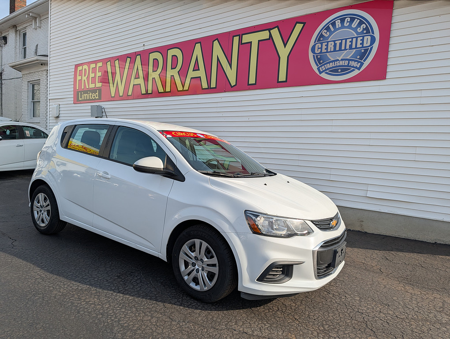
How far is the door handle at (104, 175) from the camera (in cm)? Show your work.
Edge pixels: (96, 172), (110, 178)
Real size ~ 15.5 cm
Size in pixels = sqrt((110 - 96)**2 + (178 - 172)**2) = 15 px
Focal length ~ 310 px
Distance from the camera = focal length * real size / size in pixels = 310 * 15.5 / 15 = 320.3 cm
